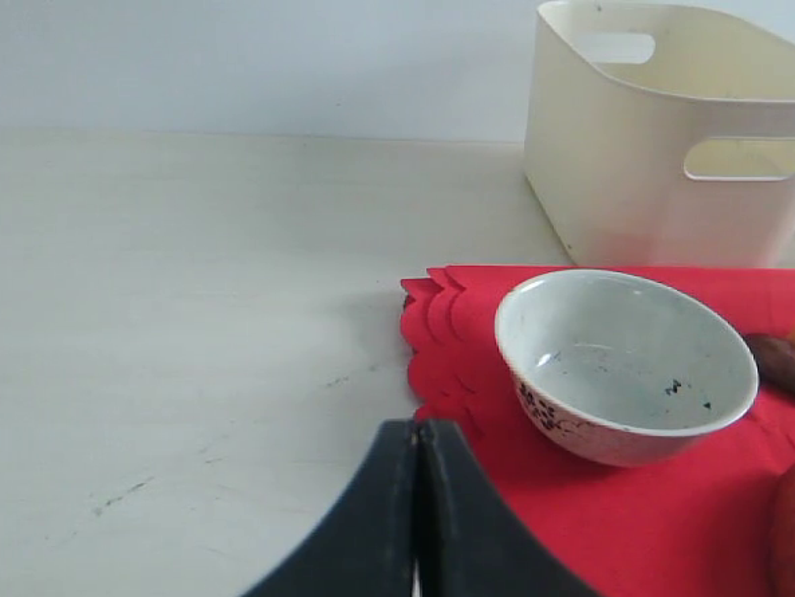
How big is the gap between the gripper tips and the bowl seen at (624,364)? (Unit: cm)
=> I estimate 27.7 cm.
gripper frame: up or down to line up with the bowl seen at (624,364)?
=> It's down.
